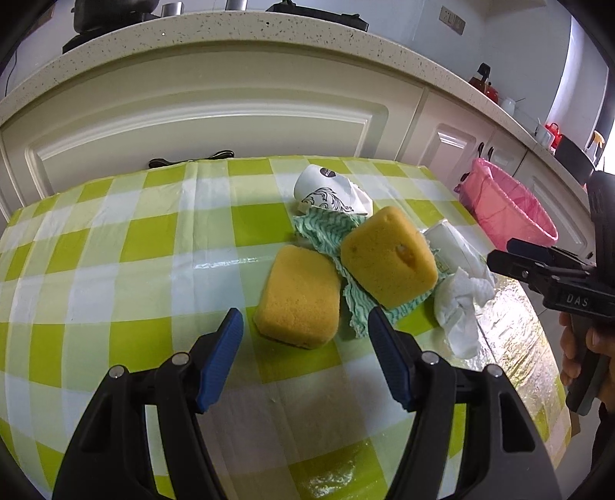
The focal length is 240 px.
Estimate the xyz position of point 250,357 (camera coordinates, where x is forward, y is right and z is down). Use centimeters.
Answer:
(14.3, -3.7, 6.9)

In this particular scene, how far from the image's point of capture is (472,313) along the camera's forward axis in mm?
158

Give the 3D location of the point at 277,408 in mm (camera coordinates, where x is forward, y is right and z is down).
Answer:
(125, -18, 97)

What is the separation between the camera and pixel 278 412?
12.3cm

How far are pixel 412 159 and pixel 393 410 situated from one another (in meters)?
0.447

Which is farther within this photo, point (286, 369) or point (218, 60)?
point (218, 60)

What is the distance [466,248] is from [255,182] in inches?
9.35

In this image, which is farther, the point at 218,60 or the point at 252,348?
the point at 218,60

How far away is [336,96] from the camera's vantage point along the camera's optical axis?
289 mm

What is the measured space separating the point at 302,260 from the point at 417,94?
14.26 inches

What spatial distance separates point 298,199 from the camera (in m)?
0.209

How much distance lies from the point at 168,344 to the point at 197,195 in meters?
0.163

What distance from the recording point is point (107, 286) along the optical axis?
14.8 cm

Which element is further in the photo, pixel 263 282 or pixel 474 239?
pixel 474 239

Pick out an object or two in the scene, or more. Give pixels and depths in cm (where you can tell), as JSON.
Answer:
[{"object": "speckled countertop", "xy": [230, 27]}, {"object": "crumpled white tissue", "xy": [459, 308], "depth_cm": 16.3}, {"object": "green-striped cloth", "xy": [327, 231], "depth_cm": 18.1}, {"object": "green-checked tablecloth", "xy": [115, 239], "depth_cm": 17.9}, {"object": "crushed white paper cup", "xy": [333, 190], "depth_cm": 20.0}]

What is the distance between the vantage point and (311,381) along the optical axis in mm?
140

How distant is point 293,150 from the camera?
1.126 feet

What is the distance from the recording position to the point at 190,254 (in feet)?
0.611
